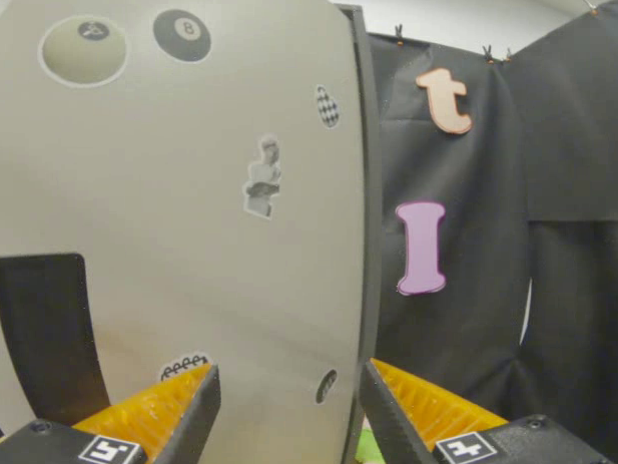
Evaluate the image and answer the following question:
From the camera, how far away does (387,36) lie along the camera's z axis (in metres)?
0.91

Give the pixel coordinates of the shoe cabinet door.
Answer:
(159, 206)

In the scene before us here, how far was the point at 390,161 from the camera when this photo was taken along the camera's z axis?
896 mm

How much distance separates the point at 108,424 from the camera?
0.232 feet

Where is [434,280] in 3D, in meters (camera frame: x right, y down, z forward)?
(0.372, 0.159, 0.893)

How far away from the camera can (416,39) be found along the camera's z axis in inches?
35.36

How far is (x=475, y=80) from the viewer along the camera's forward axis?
88.8 cm

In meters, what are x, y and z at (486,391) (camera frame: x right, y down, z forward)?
(0.645, 0.629, 0.869)

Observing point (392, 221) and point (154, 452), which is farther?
point (392, 221)

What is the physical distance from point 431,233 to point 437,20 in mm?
1001

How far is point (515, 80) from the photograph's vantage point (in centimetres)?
80.0

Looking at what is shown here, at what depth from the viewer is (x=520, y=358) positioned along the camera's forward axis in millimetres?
832

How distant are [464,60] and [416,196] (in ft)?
2.10

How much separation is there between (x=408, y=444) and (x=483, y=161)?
1025 mm

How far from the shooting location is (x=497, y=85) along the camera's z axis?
34.55 inches

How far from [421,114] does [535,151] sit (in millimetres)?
398
